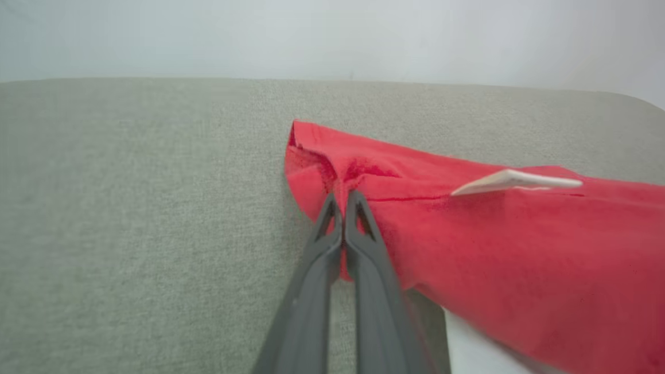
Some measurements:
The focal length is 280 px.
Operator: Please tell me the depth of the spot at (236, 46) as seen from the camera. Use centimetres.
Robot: 38
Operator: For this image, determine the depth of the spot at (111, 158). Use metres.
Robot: 0.18
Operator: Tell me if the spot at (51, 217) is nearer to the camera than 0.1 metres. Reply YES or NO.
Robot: NO
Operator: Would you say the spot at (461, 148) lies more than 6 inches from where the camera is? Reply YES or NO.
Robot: YES
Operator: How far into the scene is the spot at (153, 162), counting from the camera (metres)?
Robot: 0.18
